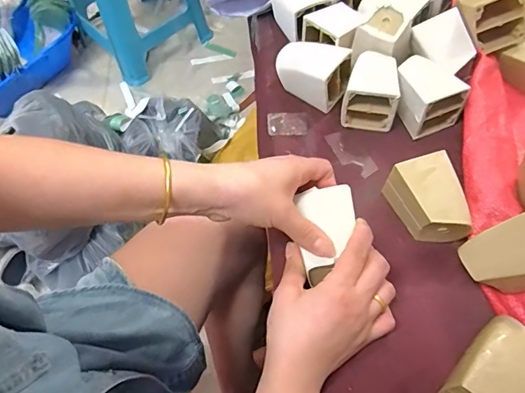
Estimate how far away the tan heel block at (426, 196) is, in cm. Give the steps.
Endpoints: (414, 158), (442, 242)
Physical size ≈ 8.6 cm
Size in the image = √((442 - 414)² + (242 - 158)²) = 89 px
Focal length ≈ 430 px
Depth = focal length · physical size / size in the image = 430 · 8.6 / 89 = 41.6 cm
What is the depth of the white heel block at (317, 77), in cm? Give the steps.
Endpoints: (276, 71), (351, 71)
Physical size ≈ 8.9 cm
Size in the image = 351 - 276 = 75 px
Depth = focal length · physical size / size in the image = 430 · 8.9 / 75 = 51.0 cm
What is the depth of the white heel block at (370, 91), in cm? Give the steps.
Endpoints: (369, 50), (369, 130)
Physical size ≈ 9.2 cm
Size in the image = 130 - 50 = 80 px
Depth = focal length · physical size / size in the image = 430 · 9.2 / 80 = 49.4 cm
